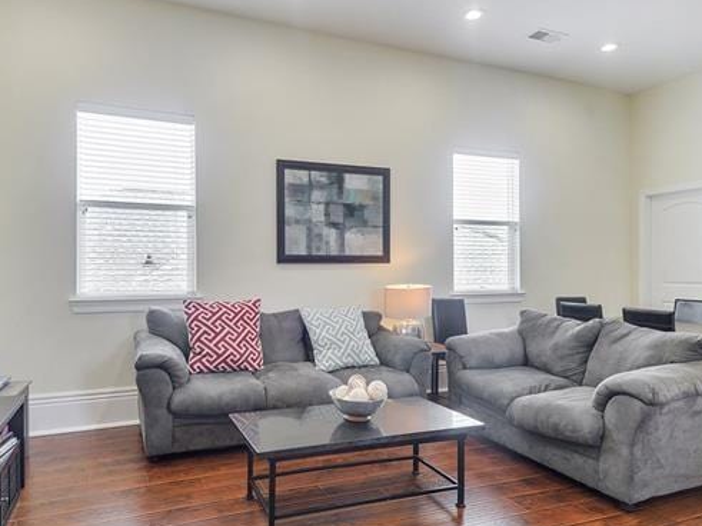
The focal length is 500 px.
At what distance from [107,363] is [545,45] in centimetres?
470

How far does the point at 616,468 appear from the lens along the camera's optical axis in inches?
95.8

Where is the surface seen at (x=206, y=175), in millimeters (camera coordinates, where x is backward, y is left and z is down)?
(-3915, 1162, -703)

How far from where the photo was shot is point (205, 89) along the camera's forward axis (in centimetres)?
393

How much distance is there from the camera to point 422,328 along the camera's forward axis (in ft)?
14.7

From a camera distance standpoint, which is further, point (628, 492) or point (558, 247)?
point (558, 247)

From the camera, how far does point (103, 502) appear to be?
2359mm

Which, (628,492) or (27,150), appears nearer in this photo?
(628,492)

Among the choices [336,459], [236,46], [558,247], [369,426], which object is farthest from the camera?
[558,247]

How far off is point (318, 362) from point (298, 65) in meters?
2.54

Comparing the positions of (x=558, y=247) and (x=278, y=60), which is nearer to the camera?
(x=278, y=60)

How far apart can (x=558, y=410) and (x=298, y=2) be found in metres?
3.39

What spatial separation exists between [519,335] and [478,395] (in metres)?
0.76

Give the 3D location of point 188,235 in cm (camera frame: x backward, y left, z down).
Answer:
(-386, 130, -22)

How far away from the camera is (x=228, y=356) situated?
11.1ft

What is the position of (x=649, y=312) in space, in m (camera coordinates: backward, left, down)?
(-3.53, -2.01, 0.34)

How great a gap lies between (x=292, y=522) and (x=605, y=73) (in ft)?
17.9

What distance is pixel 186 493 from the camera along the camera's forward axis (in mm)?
2487

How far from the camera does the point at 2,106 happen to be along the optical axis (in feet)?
10.8

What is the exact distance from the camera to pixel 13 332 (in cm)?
330

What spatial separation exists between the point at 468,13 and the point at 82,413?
14.2 ft

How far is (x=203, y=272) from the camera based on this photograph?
3890 mm

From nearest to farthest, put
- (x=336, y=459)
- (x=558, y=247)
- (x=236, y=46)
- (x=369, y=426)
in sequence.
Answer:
(x=369, y=426) < (x=336, y=459) < (x=236, y=46) < (x=558, y=247)
